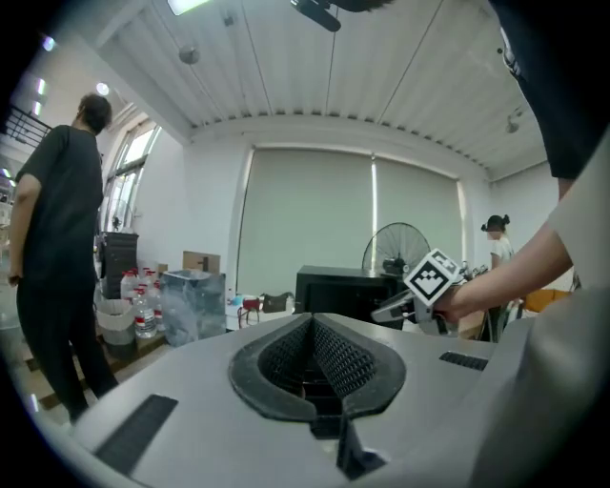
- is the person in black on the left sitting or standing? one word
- standing
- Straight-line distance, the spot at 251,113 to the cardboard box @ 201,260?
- 212 centimeters
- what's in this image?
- A fisheye view from a gripper in a white-walled room, with people standing around, water jugs on the left, a large fan at the back and a hand holding a device with a square marker on it.
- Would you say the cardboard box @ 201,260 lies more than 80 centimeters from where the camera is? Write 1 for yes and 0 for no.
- 1
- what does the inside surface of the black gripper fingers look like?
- textured with a repeating raised grid
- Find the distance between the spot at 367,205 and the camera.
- 184 centimeters
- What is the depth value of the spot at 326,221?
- 183 centimeters
